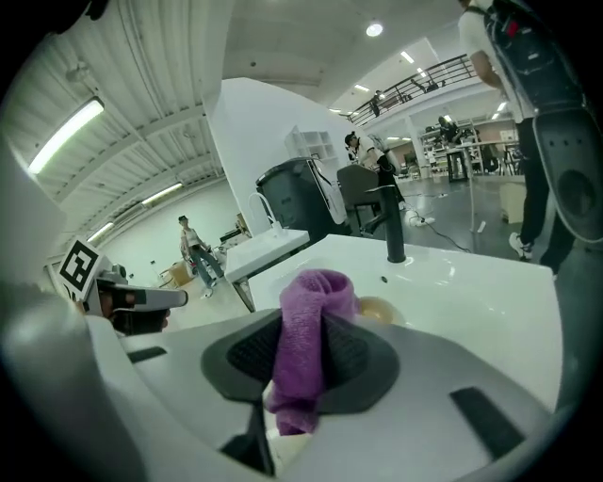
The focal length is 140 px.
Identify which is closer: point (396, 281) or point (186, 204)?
point (396, 281)

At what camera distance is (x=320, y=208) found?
1.309 meters

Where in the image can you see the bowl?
(379, 308)

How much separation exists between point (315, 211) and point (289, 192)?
0.933 ft

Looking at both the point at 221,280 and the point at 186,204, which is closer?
the point at 221,280

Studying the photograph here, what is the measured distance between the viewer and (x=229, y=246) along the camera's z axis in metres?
1.537

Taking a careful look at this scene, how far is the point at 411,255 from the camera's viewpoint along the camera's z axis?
26.9cm

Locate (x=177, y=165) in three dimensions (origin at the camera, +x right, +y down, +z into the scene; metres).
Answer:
(-2.822, -1.657, 2.424)

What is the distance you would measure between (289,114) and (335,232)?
2505 millimetres

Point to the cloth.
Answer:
(311, 330)

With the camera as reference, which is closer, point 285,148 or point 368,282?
point 368,282

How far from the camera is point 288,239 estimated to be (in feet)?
2.386

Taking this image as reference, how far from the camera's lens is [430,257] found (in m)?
0.234

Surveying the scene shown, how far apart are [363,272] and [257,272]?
0.502 meters

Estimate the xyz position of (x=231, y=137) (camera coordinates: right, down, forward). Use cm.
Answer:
(-78.6, -112.6, 131.5)

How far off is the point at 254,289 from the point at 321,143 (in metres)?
3.018

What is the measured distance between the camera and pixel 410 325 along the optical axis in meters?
0.157

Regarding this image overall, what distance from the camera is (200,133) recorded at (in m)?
1.881

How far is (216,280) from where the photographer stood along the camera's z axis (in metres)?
2.687
